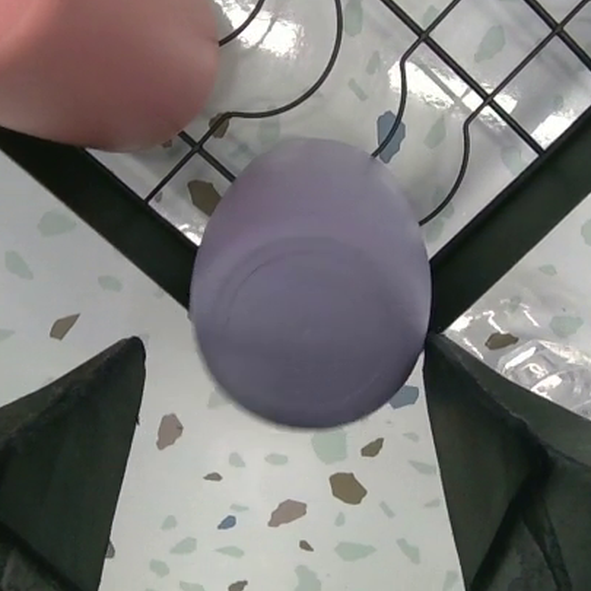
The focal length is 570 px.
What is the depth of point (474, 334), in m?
0.269
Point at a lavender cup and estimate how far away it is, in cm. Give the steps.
Location: (311, 279)
Edge pixels: (194, 266), (431, 300)
Apparent size = sqrt((431 - 194)^2 + (300 - 266)^2) = 239 px
Real size ≈ 5.6 cm
Distance = focal length * real size / apparent size = 570 * 5.6 / 239 = 13.4 cm
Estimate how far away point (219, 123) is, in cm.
24.5
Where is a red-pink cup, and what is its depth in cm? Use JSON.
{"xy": [18, 15], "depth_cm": 11.2}
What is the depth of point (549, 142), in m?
0.247
